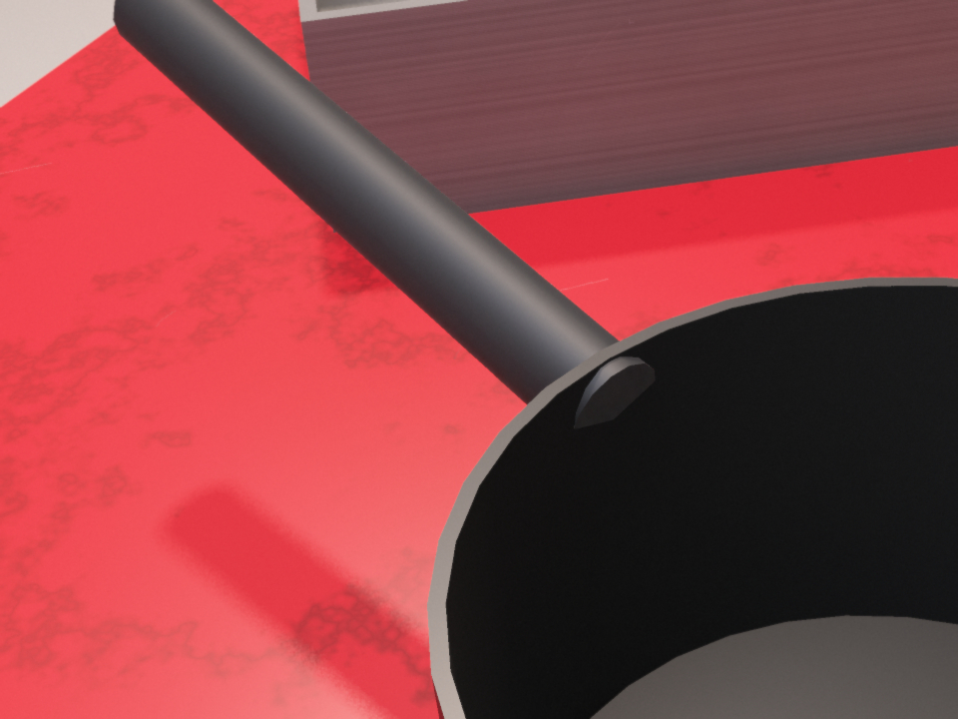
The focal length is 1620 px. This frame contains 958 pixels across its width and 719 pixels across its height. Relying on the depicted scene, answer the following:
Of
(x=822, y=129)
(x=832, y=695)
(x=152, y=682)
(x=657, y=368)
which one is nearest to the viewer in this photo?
(x=657, y=368)

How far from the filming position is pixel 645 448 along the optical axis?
327mm

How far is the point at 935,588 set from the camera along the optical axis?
1.195ft

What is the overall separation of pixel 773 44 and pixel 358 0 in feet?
0.705

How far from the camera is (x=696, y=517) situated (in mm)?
345

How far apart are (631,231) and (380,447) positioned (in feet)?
0.411

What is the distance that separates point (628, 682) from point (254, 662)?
8.9cm

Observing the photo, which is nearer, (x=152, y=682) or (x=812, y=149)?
(x=152, y=682)

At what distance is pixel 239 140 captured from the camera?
37.4 centimetres

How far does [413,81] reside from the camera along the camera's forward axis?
50.0cm

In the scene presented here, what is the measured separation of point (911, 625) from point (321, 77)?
0.798 feet

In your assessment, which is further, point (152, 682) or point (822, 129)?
point (822, 129)

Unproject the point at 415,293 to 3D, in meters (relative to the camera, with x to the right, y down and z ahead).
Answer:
(-0.013, -0.014, 0.336)

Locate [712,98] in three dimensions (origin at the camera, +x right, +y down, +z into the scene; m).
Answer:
(0.075, -0.084, 0.518)

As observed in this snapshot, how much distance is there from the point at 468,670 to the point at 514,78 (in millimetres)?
264

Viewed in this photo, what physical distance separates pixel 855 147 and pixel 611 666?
249mm

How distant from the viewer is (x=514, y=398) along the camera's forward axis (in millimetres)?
453

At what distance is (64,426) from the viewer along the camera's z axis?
45.8cm

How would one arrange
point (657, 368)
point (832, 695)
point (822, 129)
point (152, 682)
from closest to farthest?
point (657, 368) < point (832, 695) < point (152, 682) < point (822, 129)

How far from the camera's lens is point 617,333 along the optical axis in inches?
18.64

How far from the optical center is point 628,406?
31.8 cm

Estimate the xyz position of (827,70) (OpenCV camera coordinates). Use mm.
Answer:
(112, -93, 518)

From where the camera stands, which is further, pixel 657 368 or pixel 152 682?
pixel 152 682
